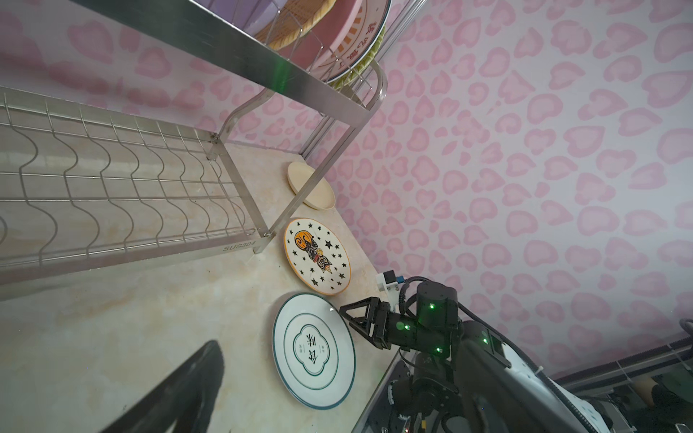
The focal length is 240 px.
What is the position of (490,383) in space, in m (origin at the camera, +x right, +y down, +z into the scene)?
(0.046, 0.047, 0.073)

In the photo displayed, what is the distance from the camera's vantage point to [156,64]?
19.20 inches

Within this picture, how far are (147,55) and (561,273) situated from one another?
3.465 feet

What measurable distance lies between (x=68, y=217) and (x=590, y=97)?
105.2 centimetres

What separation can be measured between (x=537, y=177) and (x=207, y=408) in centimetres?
81.6

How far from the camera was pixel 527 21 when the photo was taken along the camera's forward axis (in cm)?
62.0

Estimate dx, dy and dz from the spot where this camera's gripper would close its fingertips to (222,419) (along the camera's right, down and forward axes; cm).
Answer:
(-15.6, 20.9, 23.7)

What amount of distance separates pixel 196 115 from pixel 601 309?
1.108m

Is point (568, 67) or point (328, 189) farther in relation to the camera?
point (328, 189)

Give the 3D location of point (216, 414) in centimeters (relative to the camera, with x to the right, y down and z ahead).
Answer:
(-16.5, 25.2, 33.0)

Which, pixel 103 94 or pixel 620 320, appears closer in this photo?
pixel 103 94

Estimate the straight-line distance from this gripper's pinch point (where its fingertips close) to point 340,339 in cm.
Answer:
49.7

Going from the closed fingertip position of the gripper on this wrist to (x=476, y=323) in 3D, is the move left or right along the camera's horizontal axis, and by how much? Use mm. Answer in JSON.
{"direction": "right", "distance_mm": 252}

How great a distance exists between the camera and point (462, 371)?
3.52 inches

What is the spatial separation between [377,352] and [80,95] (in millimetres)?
802

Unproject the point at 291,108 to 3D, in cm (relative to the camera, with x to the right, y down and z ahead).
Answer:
(-14.8, -33.1, 79.2)

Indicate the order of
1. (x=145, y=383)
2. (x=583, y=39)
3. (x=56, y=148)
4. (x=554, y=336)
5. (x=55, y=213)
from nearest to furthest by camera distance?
(x=145, y=383), (x=55, y=213), (x=56, y=148), (x=583, y=39), (x=554, y=336)

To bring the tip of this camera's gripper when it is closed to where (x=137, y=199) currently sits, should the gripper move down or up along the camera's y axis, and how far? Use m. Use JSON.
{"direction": "up", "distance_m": 0.079}

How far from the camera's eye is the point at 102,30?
1.336 ft

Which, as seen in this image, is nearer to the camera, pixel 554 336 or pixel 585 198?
pixel 585 198

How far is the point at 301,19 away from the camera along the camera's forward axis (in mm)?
247

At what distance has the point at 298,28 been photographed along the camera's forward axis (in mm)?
242

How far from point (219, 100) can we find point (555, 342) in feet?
3.506

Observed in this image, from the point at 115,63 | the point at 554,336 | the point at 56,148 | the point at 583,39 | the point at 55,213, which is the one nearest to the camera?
the point at 55,213

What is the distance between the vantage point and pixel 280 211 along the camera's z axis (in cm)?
67.5

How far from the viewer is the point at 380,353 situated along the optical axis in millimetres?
610

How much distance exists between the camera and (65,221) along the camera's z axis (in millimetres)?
345
